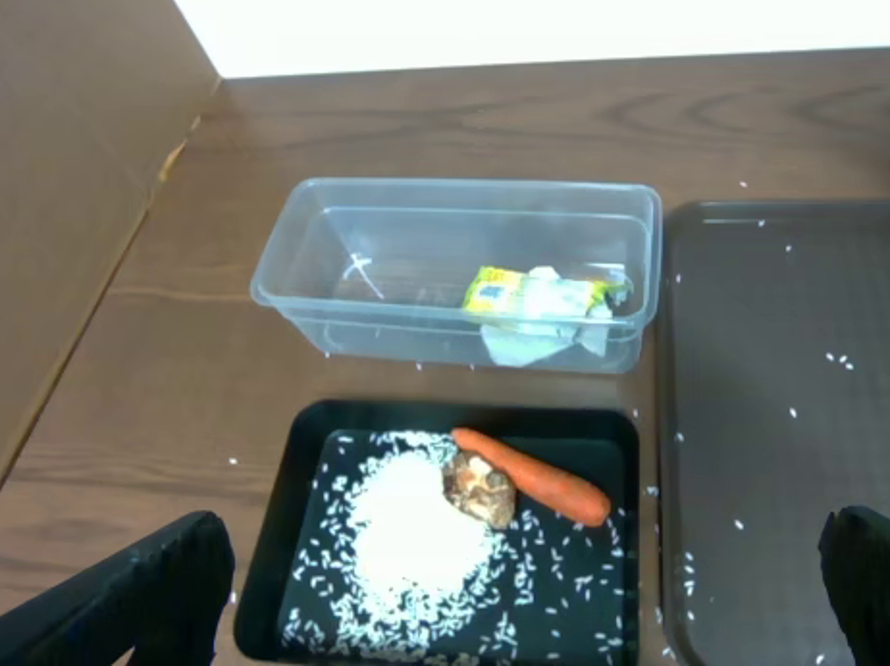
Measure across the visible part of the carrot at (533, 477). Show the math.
Physical size: about 13.0 cm
Endpoints: (455, 438), (607, 514)
Size in pixels = sqrt((607 - 455)^2 + (514 - 438)^2) = 170 px
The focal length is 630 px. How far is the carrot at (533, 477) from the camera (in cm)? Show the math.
Depth = focal length * physical size / size in pixels = 630 * 13.0 / 170 = 48.2 cm
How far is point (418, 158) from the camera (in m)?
0.695
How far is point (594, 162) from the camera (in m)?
0.658
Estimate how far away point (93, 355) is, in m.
0.606
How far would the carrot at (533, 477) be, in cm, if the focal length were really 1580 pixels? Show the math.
Depth = focal length * physical size / size in pixels = 1580 * 13.0 / 170 = 120.8 cm
